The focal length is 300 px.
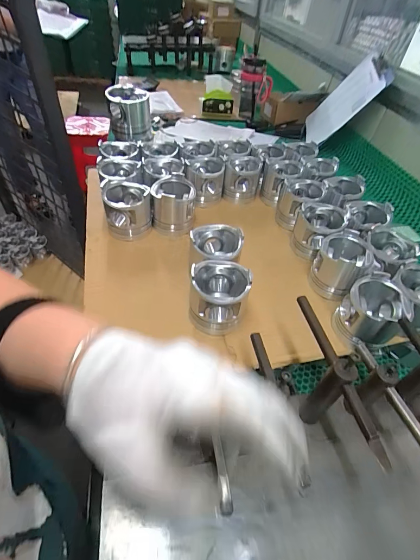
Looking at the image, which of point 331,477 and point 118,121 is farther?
point 118,121

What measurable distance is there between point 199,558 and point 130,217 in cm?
46.8

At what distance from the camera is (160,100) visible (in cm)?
138.6

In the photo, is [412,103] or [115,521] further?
[412,103]

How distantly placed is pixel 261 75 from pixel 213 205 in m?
0.954

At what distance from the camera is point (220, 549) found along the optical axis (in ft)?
0.861

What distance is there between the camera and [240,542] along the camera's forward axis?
267 millimetres

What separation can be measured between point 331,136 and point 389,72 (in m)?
0.252

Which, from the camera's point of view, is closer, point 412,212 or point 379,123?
point 412,212

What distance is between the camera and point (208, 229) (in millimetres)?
517

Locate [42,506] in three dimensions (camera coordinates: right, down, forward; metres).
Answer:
(-0.114, 0.153, 0.205)

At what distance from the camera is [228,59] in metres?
1.930

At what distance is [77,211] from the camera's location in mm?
1223

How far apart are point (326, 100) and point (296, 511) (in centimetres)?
142.8

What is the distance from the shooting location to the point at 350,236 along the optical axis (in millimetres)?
521

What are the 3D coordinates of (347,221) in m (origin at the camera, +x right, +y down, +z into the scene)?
(0.245, -0.105, 0.542)

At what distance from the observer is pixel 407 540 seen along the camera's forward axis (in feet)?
0.928

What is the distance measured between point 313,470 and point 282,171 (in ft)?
1.992

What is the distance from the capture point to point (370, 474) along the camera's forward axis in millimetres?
321

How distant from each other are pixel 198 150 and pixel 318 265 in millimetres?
425

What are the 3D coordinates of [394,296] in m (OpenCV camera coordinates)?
(0.275, 0.025, 0.452)

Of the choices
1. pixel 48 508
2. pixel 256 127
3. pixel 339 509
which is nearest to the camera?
pixel 48 508

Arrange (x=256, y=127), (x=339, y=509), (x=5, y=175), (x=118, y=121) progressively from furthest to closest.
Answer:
(x=5, y=175), (x=256, y=127), (x=118, y=121), (x=339, y=509)
